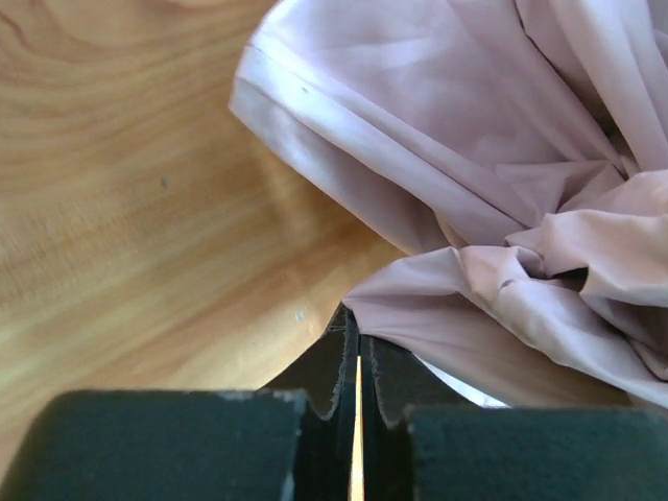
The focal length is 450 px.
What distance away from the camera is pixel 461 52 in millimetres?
139

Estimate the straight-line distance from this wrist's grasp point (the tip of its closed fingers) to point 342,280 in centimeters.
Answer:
2.6

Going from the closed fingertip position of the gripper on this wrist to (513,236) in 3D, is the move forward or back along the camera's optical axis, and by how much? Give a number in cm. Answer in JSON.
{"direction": "back", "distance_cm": 2.8}

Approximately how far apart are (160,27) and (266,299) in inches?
3.39

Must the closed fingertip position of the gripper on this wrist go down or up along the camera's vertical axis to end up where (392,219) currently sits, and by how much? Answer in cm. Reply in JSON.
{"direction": "up", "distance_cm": 2.9}

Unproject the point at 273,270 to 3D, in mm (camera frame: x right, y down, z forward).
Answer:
(-20, 7, 155)

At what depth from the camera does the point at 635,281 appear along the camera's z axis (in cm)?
9.0

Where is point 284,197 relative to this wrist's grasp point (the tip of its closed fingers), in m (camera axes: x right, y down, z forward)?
(-0.025, -0.037, 0.005)

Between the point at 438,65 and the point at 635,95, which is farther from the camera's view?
the point at 438,65

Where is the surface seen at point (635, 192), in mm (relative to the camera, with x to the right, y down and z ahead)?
(73, -14, 104)

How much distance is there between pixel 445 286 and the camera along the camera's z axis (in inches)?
4.55

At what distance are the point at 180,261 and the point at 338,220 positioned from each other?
0.194 ft

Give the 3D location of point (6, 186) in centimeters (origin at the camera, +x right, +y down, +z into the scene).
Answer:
(-7.7, -1.5, 11.0)

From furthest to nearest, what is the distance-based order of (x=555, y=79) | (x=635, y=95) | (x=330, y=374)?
(x=555, y=79) → (x=635, y=95) → (x=330, y=374)

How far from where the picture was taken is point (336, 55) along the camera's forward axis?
12.4 centimetres

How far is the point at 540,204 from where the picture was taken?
13.2 centimetres

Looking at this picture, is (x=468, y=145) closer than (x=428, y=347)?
No

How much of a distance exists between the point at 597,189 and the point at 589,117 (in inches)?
0.88

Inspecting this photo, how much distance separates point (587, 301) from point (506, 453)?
8.4 cm

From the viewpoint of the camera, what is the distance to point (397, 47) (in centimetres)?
13.1

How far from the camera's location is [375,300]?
12.4cm

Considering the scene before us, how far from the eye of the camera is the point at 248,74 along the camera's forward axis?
0.111m

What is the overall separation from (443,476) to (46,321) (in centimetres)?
11.9

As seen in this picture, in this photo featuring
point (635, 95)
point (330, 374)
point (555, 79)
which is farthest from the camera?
point (555, 79)

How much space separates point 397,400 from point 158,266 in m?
0.087

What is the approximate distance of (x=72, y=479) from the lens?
0.104 feet
